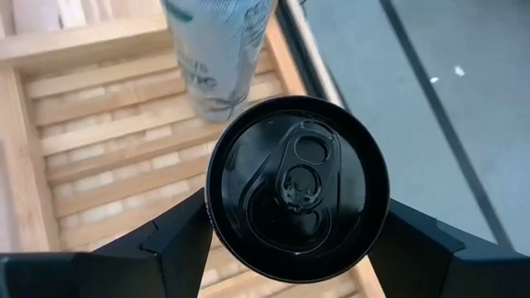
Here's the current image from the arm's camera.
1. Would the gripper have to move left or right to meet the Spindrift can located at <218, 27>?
Left, that's it.
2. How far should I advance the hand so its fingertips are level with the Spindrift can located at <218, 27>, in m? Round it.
About 0.04 metres along the axis.
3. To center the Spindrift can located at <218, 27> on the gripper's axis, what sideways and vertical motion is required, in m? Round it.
Shift 0.03 metres to the left and 0.07 metres up.
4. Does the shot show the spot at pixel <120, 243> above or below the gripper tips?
In the shot, the spot at pixel <120, 243> is below the gripper tips.
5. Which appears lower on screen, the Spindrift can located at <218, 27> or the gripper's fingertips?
The gripper's fingertips are lower in the photo.
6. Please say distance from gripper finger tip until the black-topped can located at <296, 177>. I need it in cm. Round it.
Approximately 3 centimetres.
